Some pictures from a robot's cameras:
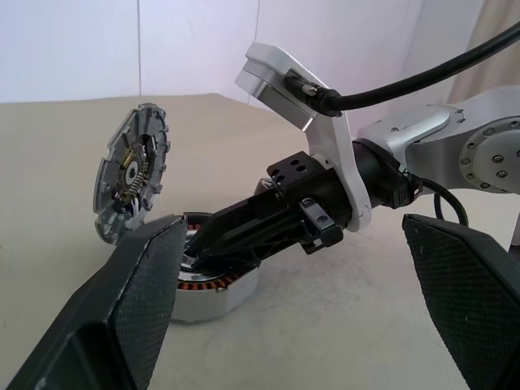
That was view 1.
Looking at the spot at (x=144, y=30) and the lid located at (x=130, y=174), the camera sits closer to the lid located at (x=130, y=174).
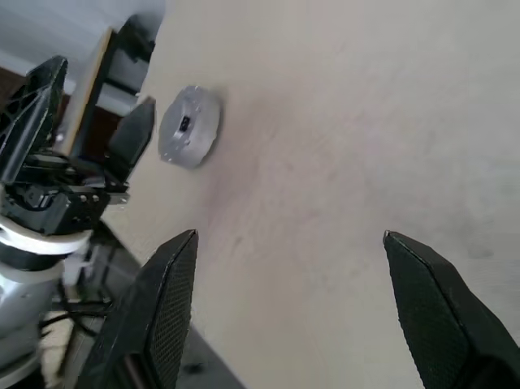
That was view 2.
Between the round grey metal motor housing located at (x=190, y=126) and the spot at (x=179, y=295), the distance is twenty-nine centimetres.
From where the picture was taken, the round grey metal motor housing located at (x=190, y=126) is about thirty-five centimetres away.
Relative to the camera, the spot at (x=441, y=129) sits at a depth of eighteen centimetres.
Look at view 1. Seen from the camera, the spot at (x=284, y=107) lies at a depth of sixteen centimetres.
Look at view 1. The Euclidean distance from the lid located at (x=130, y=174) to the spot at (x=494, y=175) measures twenty-two centimetres.
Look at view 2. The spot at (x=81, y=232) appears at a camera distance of twenty-three centimetres.
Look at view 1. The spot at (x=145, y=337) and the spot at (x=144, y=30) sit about seventy-three centimetres from each other.
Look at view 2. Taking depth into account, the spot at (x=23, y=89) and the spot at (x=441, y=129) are twenty-four centimetres apart.
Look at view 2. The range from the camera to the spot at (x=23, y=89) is nineteen centimetres.
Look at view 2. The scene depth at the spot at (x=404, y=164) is nineteen centimetres.
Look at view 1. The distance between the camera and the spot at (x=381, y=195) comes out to twenty centimetres.
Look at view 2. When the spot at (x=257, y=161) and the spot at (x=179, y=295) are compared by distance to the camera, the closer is the spot at (x=179, y=295).
